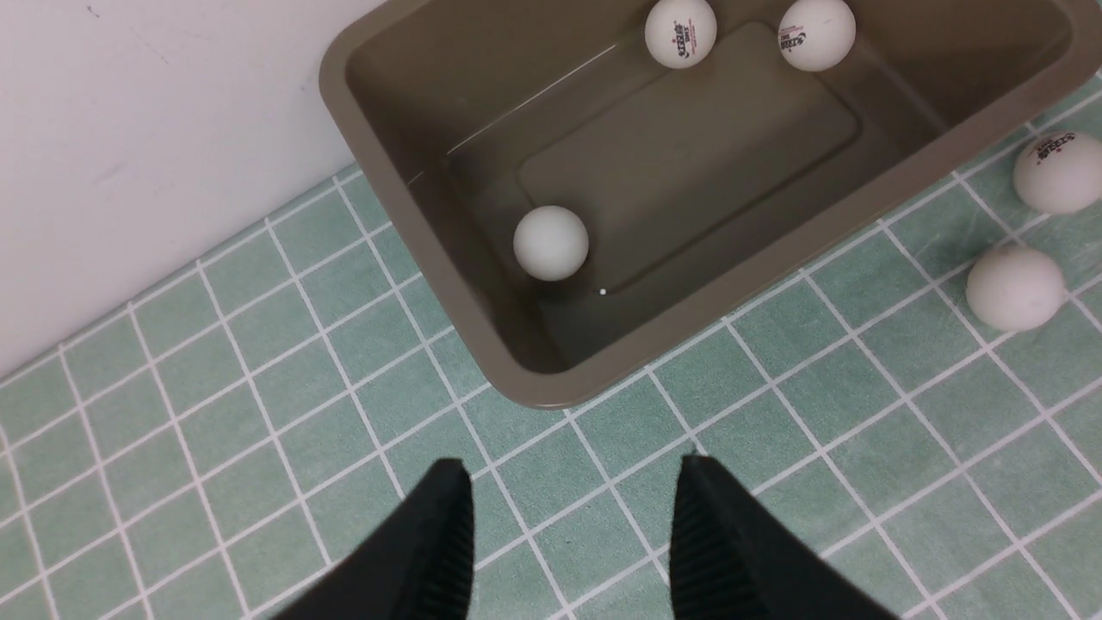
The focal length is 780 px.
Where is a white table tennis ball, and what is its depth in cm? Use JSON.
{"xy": [816, 33], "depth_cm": 42.2}
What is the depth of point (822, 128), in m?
0.436
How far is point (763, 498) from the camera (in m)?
0.374
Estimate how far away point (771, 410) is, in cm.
38.9
